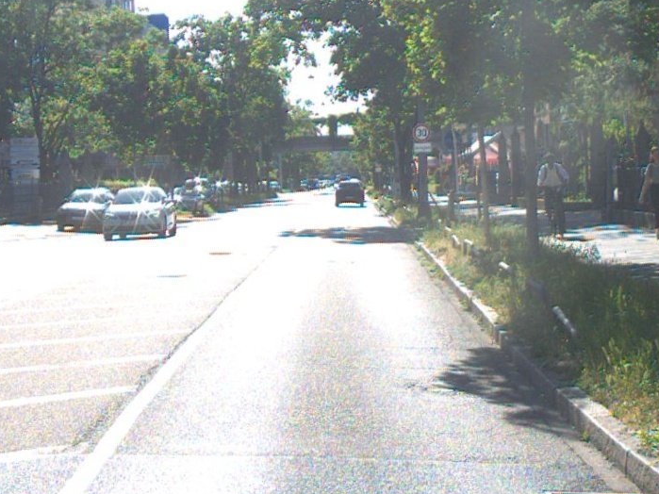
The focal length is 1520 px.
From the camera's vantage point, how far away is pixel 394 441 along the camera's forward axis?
951cm

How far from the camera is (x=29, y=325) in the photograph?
16610 millimetres

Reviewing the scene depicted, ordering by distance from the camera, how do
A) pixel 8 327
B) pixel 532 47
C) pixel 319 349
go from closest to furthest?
1. pixel 319 349
2. pixel 8 327
3. pixel 532 47

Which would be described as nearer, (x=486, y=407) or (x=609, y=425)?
(x=609, y=425)

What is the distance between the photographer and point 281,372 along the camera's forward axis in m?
12.5

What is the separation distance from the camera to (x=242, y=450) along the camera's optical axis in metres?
9.06

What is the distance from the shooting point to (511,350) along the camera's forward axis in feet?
46.7

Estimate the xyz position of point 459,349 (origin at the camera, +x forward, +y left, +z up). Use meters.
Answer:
(14.38, -1.22, -0.91)

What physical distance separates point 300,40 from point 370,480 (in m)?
49.6

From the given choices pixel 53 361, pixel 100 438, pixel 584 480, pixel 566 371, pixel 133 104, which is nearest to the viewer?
pixel 584 480

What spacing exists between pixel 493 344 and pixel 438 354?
1.01 m

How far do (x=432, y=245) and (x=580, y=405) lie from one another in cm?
2001

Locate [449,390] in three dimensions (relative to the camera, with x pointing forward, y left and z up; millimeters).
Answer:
(11740, -916, -1051)

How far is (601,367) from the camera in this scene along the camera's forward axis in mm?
11123

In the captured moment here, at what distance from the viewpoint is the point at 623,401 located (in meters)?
10.1

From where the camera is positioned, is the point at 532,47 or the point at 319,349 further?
the point at 532,47

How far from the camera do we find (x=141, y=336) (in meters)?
15.3

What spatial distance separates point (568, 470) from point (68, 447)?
9.61ft

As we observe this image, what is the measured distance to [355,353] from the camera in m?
14.1

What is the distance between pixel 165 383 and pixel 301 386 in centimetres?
105

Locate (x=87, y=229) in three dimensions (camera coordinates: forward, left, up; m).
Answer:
(55.91, 8.92, 0.62)

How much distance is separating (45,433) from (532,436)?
3057 millimetres

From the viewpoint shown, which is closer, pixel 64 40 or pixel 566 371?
pixel 566 371
